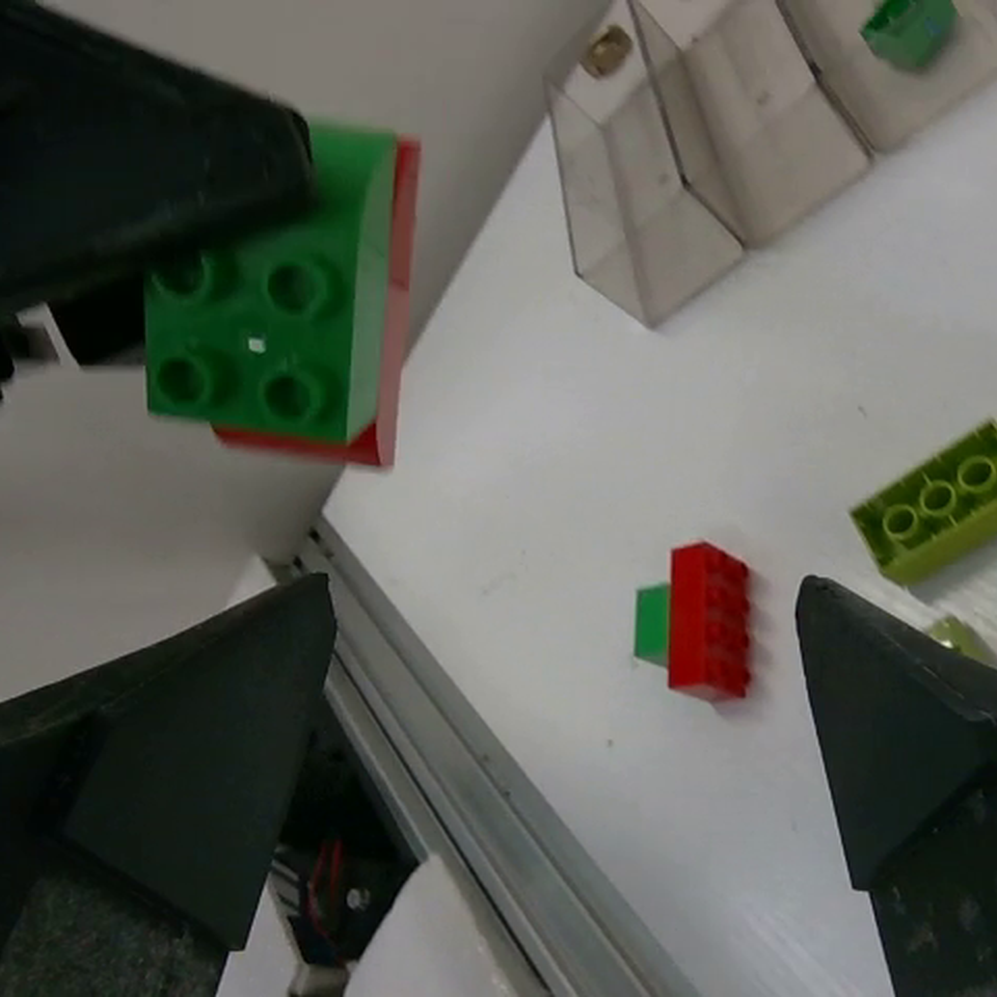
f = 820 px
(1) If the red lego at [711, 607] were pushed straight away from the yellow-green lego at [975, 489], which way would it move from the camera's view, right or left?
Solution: Left
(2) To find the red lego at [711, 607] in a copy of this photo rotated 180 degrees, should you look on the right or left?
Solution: Left
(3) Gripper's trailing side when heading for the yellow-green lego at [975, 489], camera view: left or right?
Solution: Left
